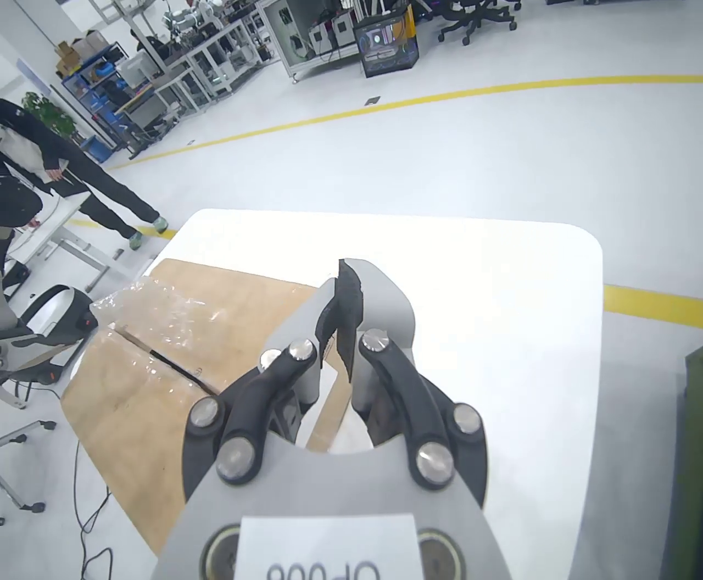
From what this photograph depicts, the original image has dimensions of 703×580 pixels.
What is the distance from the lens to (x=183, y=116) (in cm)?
450.6

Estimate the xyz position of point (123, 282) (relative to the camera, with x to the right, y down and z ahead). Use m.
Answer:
(-1.678, -0.004, 2.015)

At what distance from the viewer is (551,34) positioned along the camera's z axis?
1773mm

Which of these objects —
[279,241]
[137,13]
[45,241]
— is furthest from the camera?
[137,13]

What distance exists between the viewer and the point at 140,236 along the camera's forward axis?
2320mm

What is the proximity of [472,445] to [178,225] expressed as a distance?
8.725 feet

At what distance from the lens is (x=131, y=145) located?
420.0cm

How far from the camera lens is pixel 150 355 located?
0.292m

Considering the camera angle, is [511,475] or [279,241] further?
[279,241]

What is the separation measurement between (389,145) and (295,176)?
2.357 ft

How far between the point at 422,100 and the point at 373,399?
2361 mm

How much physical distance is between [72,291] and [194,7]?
4848 mm

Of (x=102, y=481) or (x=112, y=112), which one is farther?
(x=112, y=112)

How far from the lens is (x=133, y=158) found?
14.129 ft

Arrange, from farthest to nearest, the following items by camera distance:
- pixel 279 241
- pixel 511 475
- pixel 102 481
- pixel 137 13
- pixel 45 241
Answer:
pixel 137 13 → pixel 45 241 → pixel 102 481 → pixel 279 241 → pixel 511 475

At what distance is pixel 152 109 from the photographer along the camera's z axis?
13.477 ft

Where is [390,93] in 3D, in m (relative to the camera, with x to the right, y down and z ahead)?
(0.432, -1.591, 2.135)

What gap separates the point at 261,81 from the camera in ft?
12.804

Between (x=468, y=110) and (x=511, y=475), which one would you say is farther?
(x=468, y=110)

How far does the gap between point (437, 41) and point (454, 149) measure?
1858 millimetres

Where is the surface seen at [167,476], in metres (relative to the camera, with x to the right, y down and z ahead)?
(-0.142, 0.160, 0.210)

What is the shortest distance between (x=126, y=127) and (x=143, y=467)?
226.06 inches

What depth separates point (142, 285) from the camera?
1.280 ft
